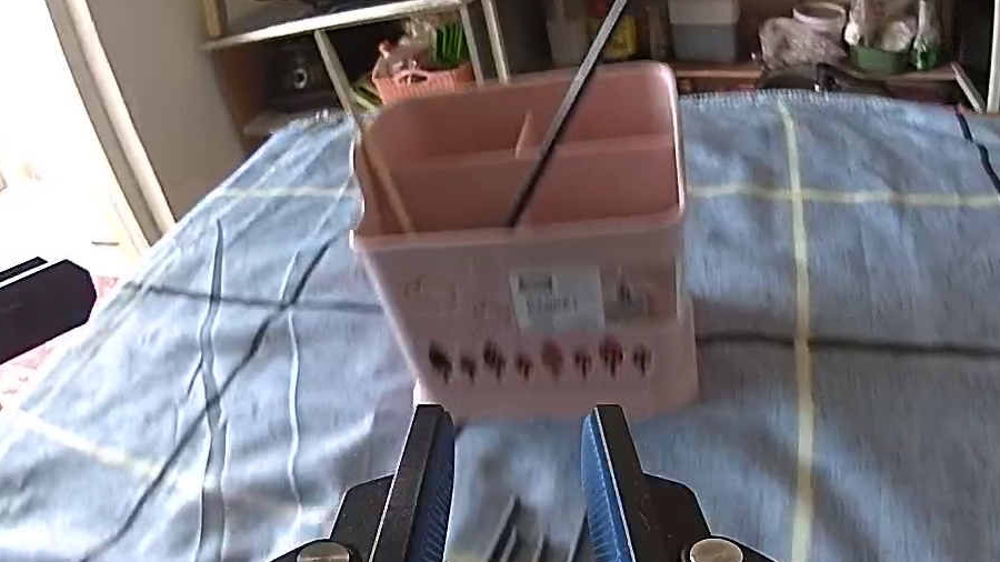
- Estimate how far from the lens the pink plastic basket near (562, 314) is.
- Along the camera's viewing axis, the pink plastic basket near (562, 314) is 301 mm out.
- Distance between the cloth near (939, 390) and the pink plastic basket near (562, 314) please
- The distance separating the cloth near (939, 390) and the pink plastic basket near (562, 314) is roughly 192 mm.
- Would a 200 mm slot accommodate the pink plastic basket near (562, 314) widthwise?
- Yes
